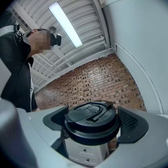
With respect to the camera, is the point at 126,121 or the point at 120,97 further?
the point at 120,97

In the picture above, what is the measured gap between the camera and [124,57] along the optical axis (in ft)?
2.569

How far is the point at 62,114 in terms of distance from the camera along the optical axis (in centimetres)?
8.5

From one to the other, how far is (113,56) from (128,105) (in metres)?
1.327

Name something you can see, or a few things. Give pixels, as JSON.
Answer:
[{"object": "lid", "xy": [90, 115]}]

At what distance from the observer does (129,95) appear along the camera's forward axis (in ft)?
2.217

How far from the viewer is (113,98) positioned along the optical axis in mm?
820

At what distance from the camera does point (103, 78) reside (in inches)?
41.93

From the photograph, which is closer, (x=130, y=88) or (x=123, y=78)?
(x=130, y=88)

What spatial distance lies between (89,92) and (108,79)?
0.528 metres

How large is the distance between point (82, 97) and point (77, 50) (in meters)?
1.434

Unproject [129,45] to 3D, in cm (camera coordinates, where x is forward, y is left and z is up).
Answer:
(47.1, -71.1, 64.3)

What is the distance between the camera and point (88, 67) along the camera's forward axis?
4.726 ft

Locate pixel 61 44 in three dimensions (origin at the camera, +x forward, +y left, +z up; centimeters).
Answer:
(135.2, 78.8, 126.8)

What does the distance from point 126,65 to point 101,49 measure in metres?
1.141

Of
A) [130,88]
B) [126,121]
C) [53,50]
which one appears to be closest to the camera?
[126,121]

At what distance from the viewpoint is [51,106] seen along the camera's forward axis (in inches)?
65.88

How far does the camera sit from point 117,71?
95.5 cm
